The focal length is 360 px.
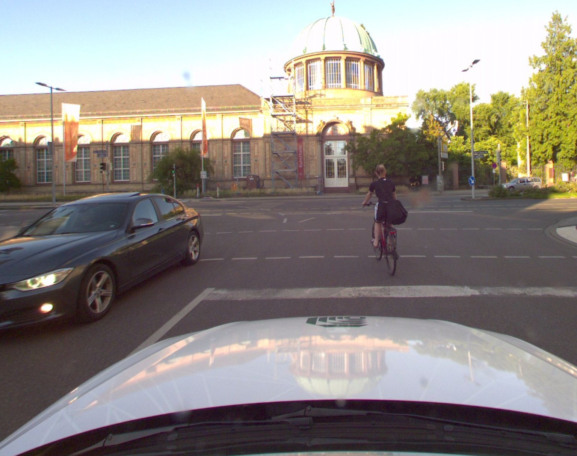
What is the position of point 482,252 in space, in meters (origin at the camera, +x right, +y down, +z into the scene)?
(4.06, 0.53, 7.33)

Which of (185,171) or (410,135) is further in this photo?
(185,171)

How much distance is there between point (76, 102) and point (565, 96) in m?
59.1

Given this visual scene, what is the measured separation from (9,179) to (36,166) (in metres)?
3.10

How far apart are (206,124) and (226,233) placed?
1345 inches

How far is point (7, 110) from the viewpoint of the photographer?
163 ft

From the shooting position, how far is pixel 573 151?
3590 centimetres

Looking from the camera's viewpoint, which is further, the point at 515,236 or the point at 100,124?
the point at 100,124

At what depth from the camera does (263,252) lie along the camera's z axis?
8091mm

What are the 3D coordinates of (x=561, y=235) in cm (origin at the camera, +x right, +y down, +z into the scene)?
(738, 24, 917)

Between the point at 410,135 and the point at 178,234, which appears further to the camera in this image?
the point at 410,135

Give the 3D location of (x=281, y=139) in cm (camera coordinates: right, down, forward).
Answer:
(-75, -979, 4013)

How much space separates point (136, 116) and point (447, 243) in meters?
43.4

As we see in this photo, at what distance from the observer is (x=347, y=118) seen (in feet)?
129

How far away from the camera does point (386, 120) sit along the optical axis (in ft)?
127

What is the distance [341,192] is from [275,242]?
30.8 metres

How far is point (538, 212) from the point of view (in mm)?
14955

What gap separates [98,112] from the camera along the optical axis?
4526 cm

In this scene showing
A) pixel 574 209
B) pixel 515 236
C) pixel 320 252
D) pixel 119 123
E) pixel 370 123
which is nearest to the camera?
pixel 320 252

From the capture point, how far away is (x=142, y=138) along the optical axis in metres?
44.4

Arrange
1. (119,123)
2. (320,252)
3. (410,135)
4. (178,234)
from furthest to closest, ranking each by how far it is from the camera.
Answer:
(119,123) → (410,135) → (320,252) → (178,234)

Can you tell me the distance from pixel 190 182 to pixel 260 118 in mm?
10508

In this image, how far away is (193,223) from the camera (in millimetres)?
7501
